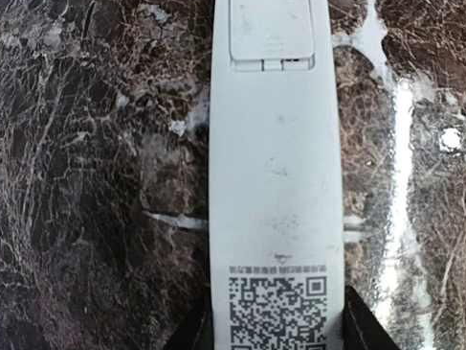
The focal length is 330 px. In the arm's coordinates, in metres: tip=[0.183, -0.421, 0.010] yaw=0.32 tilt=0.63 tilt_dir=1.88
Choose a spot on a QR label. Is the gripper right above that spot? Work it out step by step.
QR label: at (277, 314)
Going straight down, the gripper lands at: (279, 299)
Error right in the picture ≈ 0.000 m
Error up in the picture ≈ 0.002 m
Picture right, in the arm's axes = (cos(yaw), sin(yaw)) = (cos(0.32), sin(0.32)) = (0.949, 0.315)
Picture up, in the arm's axes = (-sin(yaw), cos(yaw)) = (-0.315, 0.949)
Move = error right · picture right + error up · picture up = 0.000 · (0.949, 0.315) + 0.002 · (-0.315, 0.949) = (-0.001, 0.002) m
Target = tip + move = (0.183, -0.421) + (-0.001, 0.002) = (0.182, -0.419) m
Length of the move = √((-0.001)² + 0.002²) = 0.002 m
Lined up (within 0.02 m)? 0.002 < 0.02, so yes
